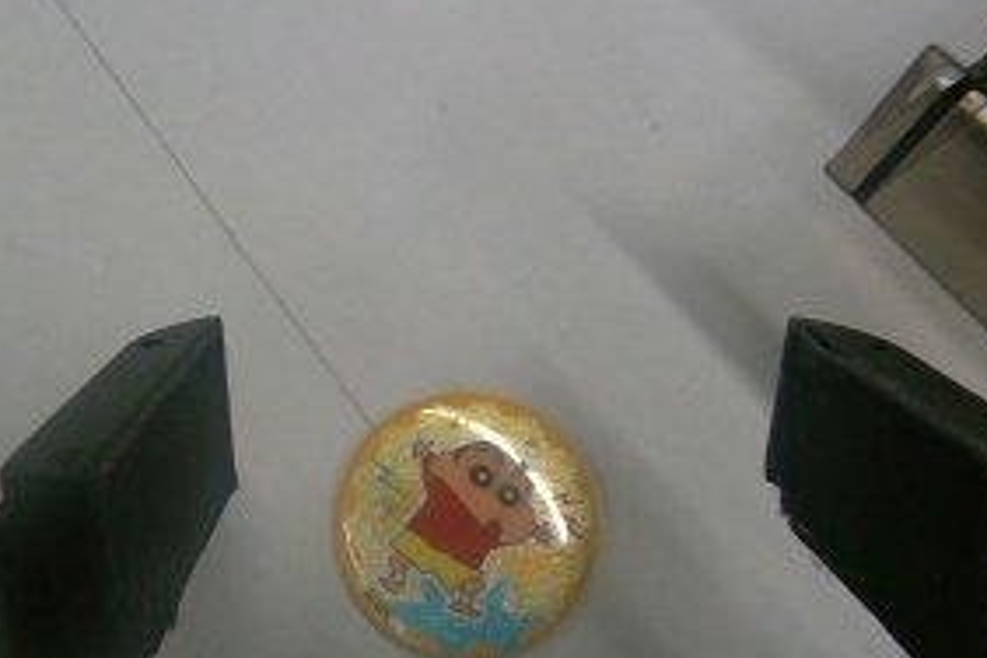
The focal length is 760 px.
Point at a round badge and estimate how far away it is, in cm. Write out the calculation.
Pixel: (467, 530)
Endpoints: (469, 397), (469, 656)
Size in the image = 656 - 397 = 259 px
Real size ≈ 4.2 cm
Distance = focal length · real size / size in the image = 760 · 4.2 / 259 = 12.3 cm
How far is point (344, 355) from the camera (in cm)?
14.3
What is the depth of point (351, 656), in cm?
12.4
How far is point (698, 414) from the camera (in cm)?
13.9
